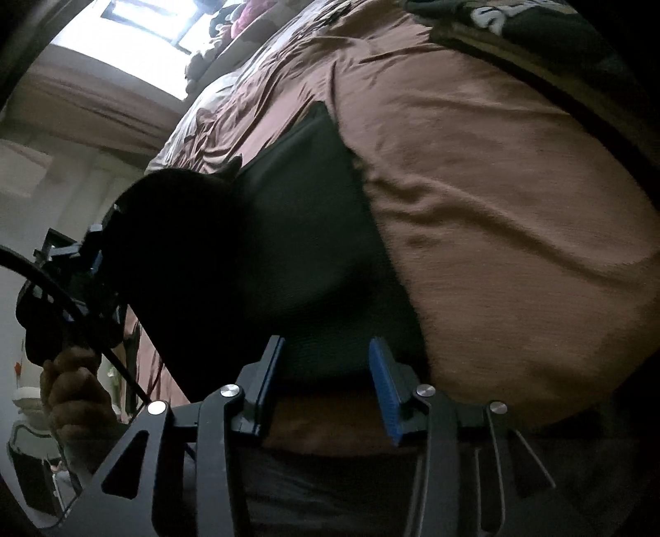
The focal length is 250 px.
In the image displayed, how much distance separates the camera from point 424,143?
6.64 inches

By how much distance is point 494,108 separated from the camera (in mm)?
133

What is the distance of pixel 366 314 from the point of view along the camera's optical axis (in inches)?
6.55

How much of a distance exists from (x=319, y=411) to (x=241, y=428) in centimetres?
12.3

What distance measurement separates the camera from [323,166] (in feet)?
0.762

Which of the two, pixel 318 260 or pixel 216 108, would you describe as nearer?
pixel 318 260

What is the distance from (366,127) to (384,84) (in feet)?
0.280

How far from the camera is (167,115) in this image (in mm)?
1236

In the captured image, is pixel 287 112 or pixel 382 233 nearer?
pixel 382 233

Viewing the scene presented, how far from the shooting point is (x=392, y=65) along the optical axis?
0.247 metres

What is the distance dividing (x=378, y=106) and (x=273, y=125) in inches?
9.66

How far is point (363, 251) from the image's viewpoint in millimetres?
180

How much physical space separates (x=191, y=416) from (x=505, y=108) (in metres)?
0.253

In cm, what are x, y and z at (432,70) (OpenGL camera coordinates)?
(11.2, 22.2, -19.0)

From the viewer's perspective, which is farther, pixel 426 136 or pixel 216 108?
pixel 216 108

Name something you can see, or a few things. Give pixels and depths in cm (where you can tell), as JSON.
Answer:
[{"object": "bed", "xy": [495, 206]}, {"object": "black knit garment", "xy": [305, 231], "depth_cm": 21.3}]

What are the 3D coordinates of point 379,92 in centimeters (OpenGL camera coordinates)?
(6.1, 21.7, -23.8)

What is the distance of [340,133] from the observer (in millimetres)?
250
